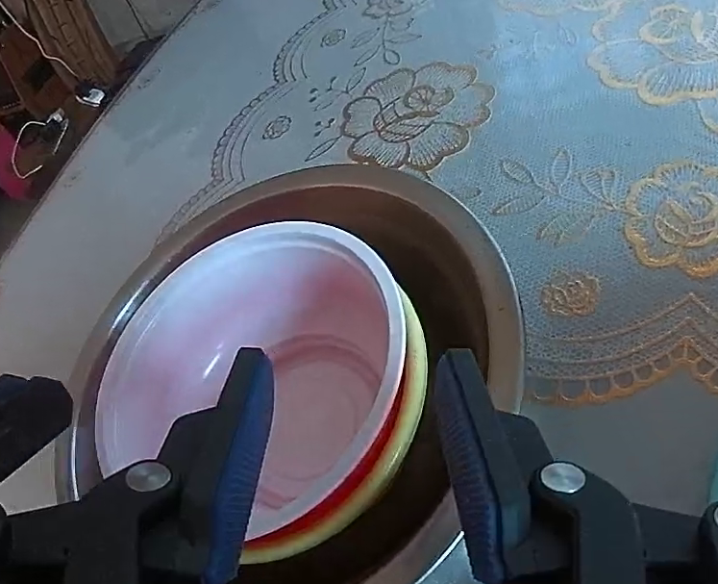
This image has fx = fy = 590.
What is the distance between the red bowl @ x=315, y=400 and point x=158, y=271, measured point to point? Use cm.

8.5 cm

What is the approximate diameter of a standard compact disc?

A standard compact disc is approximately 12 centimetres in diameter.

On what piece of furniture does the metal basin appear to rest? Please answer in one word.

Table

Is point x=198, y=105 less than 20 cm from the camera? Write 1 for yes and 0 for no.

0

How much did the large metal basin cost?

The price of the basin cannot be determined from the photo.

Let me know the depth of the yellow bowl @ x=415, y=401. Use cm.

16.4 cm

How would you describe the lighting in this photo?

Rather dim and uneven

